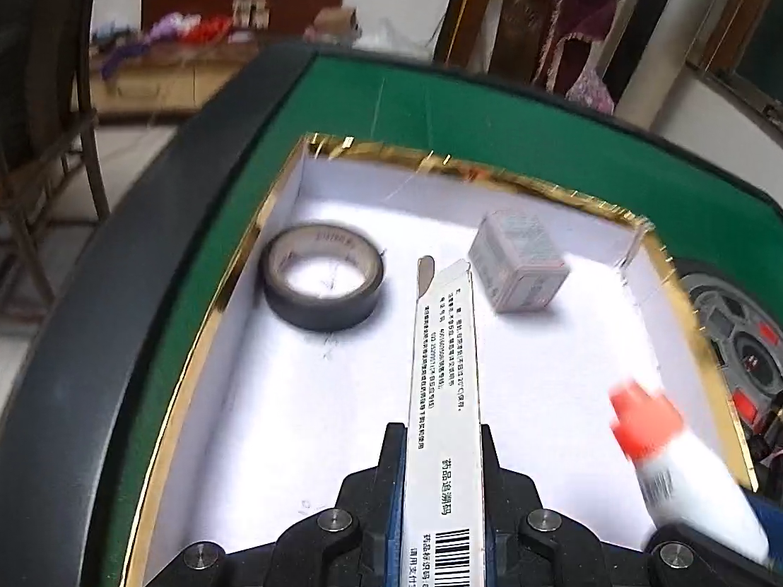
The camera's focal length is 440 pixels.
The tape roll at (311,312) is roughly 5.3 cm across.
